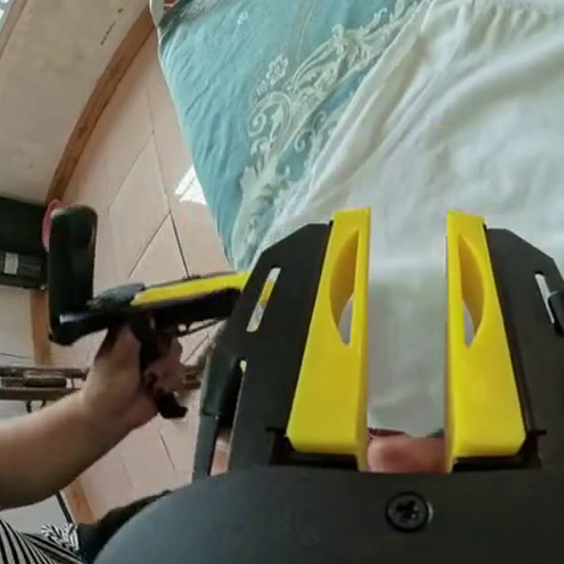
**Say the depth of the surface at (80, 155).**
332.6 centimetres

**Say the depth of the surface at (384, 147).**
30.6 centimetres

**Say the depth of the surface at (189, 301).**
33.4 centimetres

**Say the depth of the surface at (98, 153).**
294.2 centimetres

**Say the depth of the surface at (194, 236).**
168.7 centimetres

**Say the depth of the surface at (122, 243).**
229.0 centimetres

